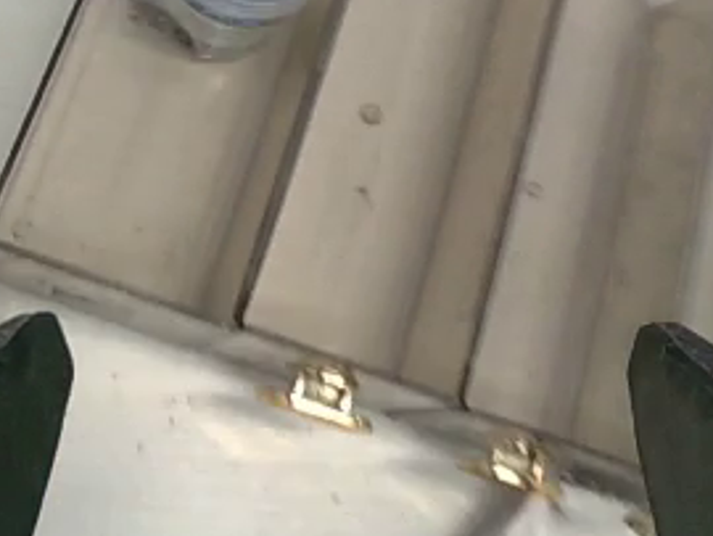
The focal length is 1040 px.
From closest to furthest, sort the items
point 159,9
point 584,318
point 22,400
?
1. point 22,400
2. point 159,9
3. point 584,318

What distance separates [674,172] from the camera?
1.368 ft

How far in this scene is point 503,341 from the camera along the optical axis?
42.0cm

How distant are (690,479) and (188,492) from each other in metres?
0.269

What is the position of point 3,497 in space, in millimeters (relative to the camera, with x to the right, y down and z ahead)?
(-44, 28, 131)

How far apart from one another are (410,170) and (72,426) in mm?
162

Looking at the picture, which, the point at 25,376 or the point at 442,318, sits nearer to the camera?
the point at 25,376

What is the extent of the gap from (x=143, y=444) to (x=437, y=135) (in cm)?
16.8

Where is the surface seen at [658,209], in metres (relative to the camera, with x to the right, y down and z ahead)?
(0.123, -0.024, 0.418)

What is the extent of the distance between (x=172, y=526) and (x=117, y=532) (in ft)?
0.062

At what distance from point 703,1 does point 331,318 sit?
0.212m

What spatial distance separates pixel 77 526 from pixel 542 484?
0.540ft

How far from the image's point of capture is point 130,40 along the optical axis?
381 millimetres

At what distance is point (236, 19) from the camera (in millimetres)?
341

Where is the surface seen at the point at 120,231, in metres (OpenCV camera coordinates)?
(-0.083, -0.013, 0.368)

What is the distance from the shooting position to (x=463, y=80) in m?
0.433

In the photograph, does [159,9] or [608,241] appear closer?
[159,9]

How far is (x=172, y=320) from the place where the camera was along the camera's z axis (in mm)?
355

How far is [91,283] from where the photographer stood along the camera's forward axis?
1.128ft

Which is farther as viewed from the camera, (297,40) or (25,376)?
(297,40)

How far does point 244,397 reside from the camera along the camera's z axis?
1.242 feet

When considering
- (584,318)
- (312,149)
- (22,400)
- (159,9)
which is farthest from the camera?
(584,318)

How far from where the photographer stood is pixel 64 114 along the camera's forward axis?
36.8 cm
